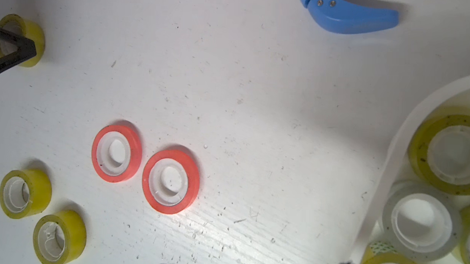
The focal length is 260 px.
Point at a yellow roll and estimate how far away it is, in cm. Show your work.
Location: (26, 190)
Edge pixels: (23, 170), (26, 215)
Span in the image = sqrt((26 - 23)^2 + (215 - 170)^2) = 45 px
True span: about 4.3 cm
Depth = focal length * true span / span in the image = 260 * 4.3 / 45 = 24.8 cm
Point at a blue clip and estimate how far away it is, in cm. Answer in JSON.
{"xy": [342, 17], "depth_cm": 17.9}
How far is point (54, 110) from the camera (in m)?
0.269
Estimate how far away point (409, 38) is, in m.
0.189
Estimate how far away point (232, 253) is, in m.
0.219
